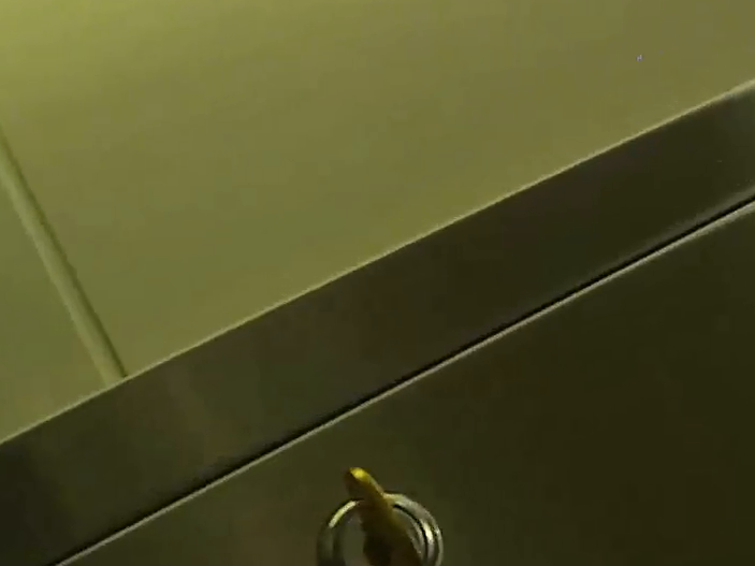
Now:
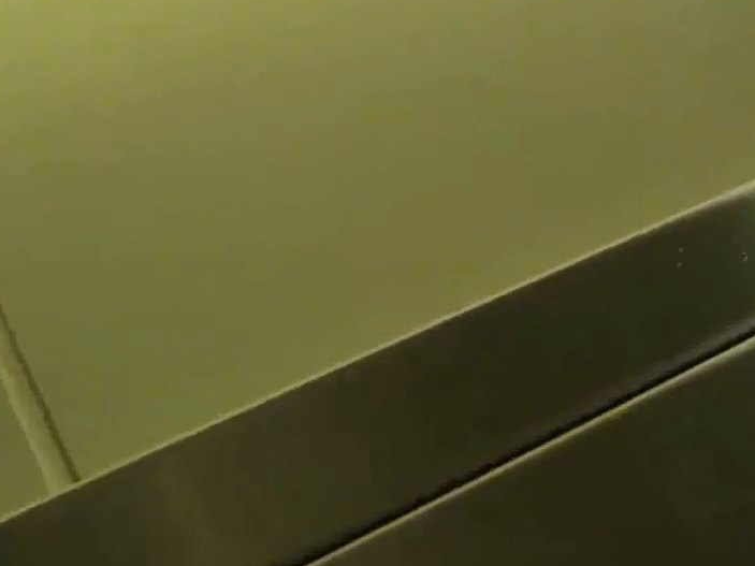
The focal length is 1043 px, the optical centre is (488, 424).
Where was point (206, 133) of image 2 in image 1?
[218, 92]
